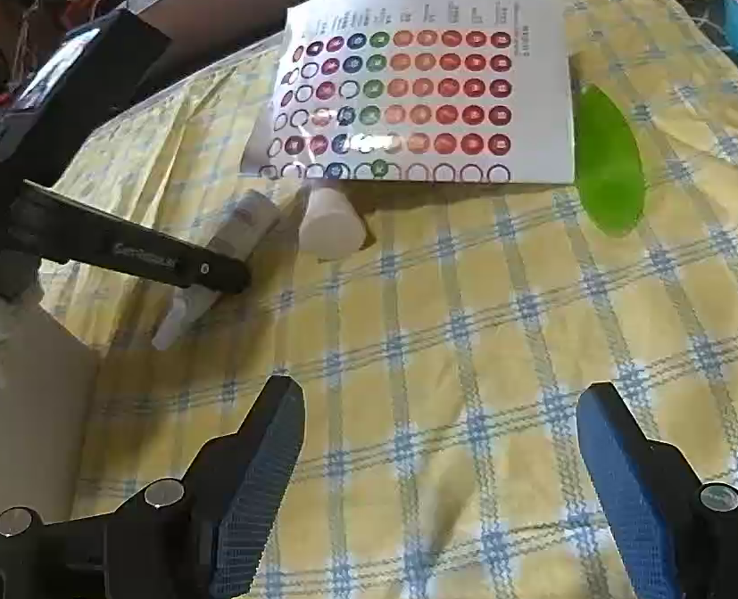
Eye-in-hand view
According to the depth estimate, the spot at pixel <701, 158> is 0.21 m from the camera.
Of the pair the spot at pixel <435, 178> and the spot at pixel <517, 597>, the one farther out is the spot at pixel <435, 178>.
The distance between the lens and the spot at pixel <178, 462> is 0.24 m.
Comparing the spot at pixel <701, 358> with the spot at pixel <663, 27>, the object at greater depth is the spot at pixel <663, 27>.
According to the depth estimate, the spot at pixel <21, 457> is 0.23 m from the camera.
